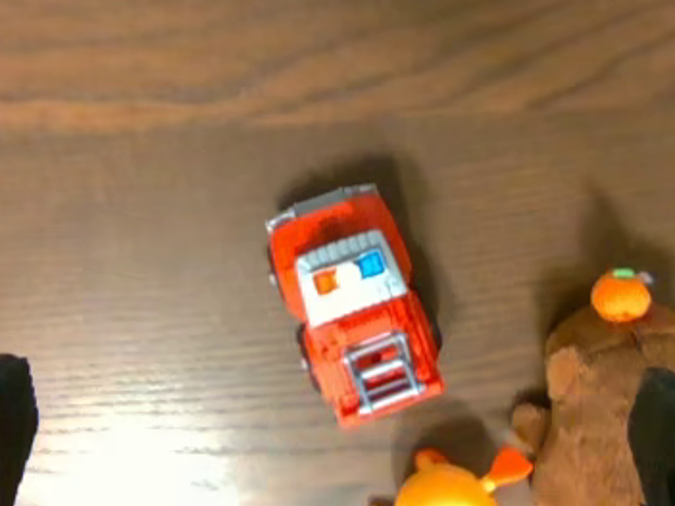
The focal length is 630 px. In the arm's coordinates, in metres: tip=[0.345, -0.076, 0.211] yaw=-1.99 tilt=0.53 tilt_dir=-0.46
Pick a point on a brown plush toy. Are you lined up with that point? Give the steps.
Brown plush toy: at (625, 333)
Spot straight below the gripper: (316, 310)
Error right in the picture ≈ 0.134 m
Error up in the picture ≈ -0.011 m
Picture right, in the arm's axes = (cos(yaw), sin(yaw)) = (cos(-1.99), sin(-1.99)) = (-0.407, -0.913)
Picture up, in the arm's axes = (-sin(yaw), cos(yaw)) = (0.913, -0.407)
Move = error right × picture right + error up × picture up = 0.134 × (-0.407, -0.913) + (-0.011) × (0.913, -0.407) = (-0.065, -0.118) m
Target = tip + move = (0.345, -0.076) + (-0.065, -0.118) = (0.280, -0.194) m
Distance to move = √((-0.065)² + (-0.118)²) = 0.135 m
Lined up (within 0.02 m)? 0.135 ≥ 0.02, so no
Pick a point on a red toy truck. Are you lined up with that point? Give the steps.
Red toy truck: at (339, 256)
Spot straight below the gripper: (316, 310)
Error right in the picture ≈ 0.009 m
Error up in the picture ≈ 0.022 m
Picture right, in the arm's axes = (cos(yaw), sin(yaw)) = (cos(-1.99), sin(-1.99)) = (-0.407, -0.913)
Picture up, in the arm's axes = (-sin(yaw), cos(yaw)) = (0.913, -0.407)
Move = error right × picture right + error up × picture up = 0.009 × (-0.407, -0.913) + 0.022 × (0.913, -0.407) = (0.016, -0.017) m
Target = tip + move = (0.345, -0.076) + (0.016, -0.017) = (0.361, -0.093) m
Distance to move = √(0.016² + (-0.017)²) = 0.023 m
Lined up (within 0.02 m)? 0.023 ≥ 0.02, so no
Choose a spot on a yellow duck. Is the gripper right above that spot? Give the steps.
Yellow duck: at (447, 503)
Spot straight below the gripper: (316, 310)
Error right in the picture ≈ 0.060 m
Error up in the picture ≈ -0.087 m
Picture right, in the arm's axes = (cos(yaw), sin(yaw)) = (cos(-1.99), sin(-1.99)) = (-0.407, -0.913)
Picture up, in the arm's axes = (-sin(yaw), cos(yaw)) = (0.913, -0.407)
Move = error right × picture right + error up × picture up = 0.060 × (-0.407, -0.913) + (-0.087) × (0.913, -0.407) = (-0.104, -0.019) m
Target = tip + move = (0.345, -0.076) + (-0.104, -0.019) = (0.241, -0.095) m
Distance to move = √((-0.104)² + (-0.019)²) = 0.106 m
Lined up (within 0.02 m)? 0.106 ≥ 0.02, so no
